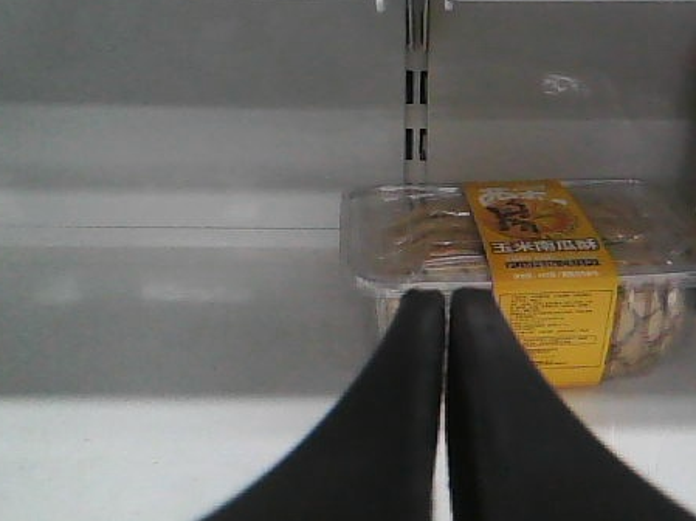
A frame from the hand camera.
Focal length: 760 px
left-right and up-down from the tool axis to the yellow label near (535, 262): 5 cm to the right and 15 cm down
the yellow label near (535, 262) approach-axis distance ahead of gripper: 29 cm
